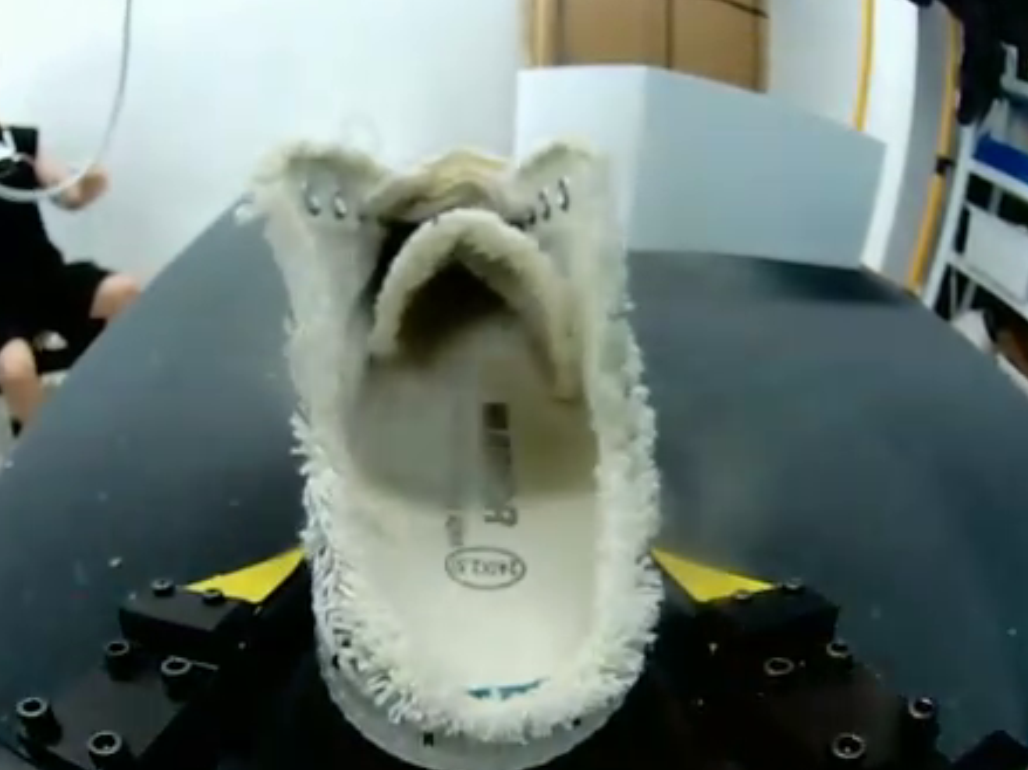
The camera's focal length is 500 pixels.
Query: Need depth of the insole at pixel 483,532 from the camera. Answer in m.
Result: 0.111 metres
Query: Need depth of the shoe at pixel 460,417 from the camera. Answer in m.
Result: 0.136 metres
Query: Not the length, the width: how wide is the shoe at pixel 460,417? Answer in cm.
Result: 7.3 centimetres
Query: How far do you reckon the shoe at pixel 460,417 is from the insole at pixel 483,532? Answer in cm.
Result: 3.6 centimetres
